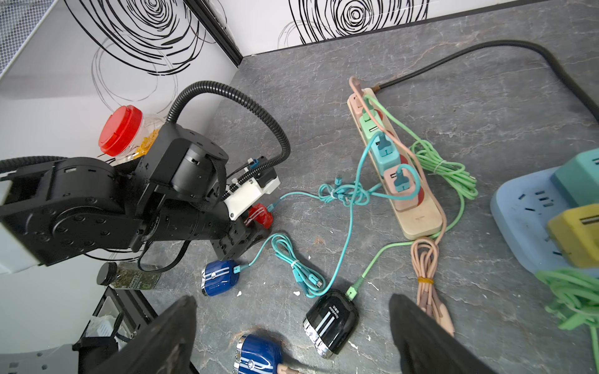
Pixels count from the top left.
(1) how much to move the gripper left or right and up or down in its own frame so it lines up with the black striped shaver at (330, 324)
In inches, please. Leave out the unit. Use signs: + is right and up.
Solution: (2, -7)
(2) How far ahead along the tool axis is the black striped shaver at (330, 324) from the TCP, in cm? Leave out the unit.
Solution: 10
